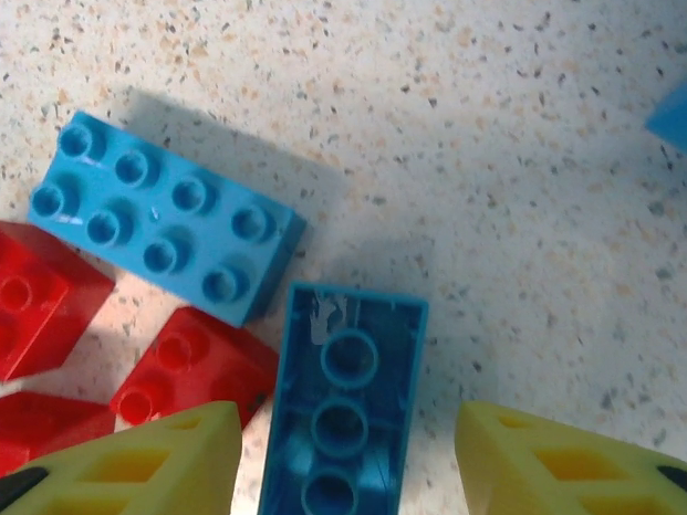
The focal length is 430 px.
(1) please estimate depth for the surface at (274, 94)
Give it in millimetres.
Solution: About 125 mm
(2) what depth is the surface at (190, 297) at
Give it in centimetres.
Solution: About 10.5 cm
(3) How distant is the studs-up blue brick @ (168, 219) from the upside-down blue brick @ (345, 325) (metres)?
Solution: About 0.050 m
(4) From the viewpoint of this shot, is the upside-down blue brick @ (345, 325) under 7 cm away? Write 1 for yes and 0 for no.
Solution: 0
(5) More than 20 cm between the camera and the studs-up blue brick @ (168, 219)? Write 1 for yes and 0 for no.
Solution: 0
